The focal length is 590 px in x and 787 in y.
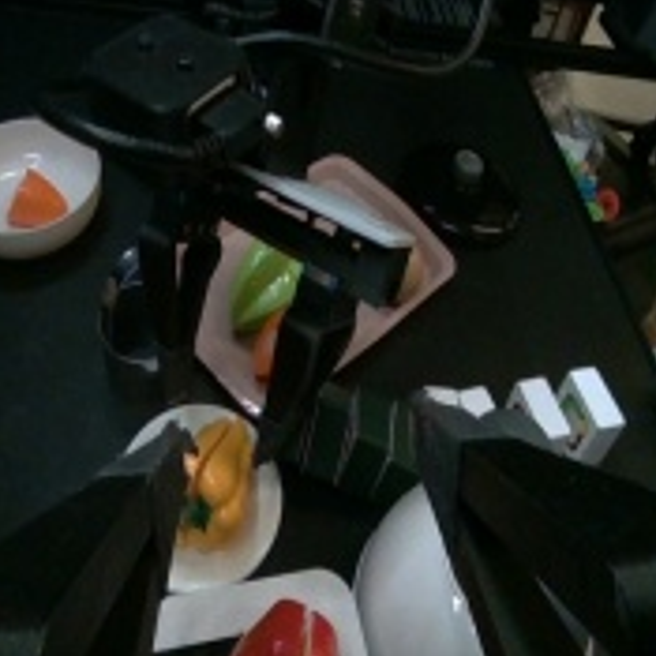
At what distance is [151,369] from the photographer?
397mm

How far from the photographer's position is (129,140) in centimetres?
20.8

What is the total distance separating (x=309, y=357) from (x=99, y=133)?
113 mm

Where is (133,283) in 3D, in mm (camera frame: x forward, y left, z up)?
(423, 143, 25)

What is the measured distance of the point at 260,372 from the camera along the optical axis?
1.410 feet

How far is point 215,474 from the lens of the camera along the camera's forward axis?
1.130 ft

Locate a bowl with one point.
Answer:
[20,193]

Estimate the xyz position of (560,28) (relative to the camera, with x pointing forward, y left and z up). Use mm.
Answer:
(841, -322, 313)

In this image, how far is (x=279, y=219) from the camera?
217mm

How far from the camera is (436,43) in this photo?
752 millimetres

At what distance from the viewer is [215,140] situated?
0.690ft

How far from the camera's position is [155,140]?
20.8 cm
